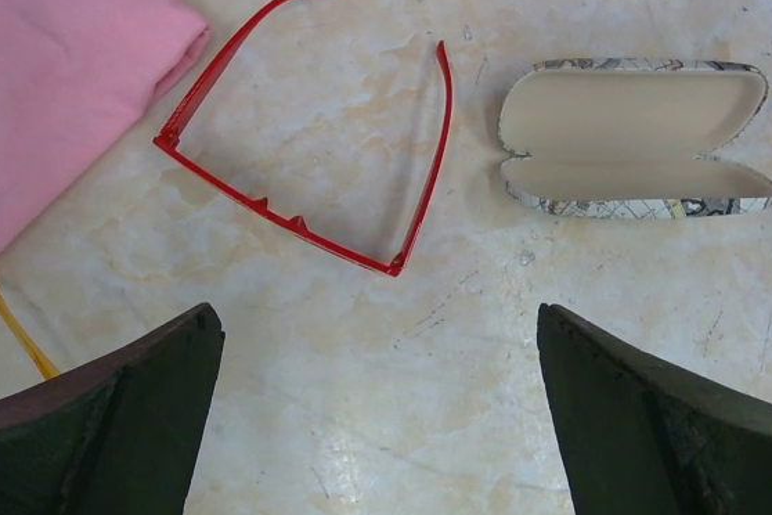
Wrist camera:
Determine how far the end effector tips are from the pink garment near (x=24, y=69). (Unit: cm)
26.1cm
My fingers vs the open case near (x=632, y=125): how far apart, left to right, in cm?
right 15.8cm
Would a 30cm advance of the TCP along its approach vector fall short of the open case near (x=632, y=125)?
no
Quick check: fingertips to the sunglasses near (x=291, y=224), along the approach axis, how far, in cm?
10.8cm
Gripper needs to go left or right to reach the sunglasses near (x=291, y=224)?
left
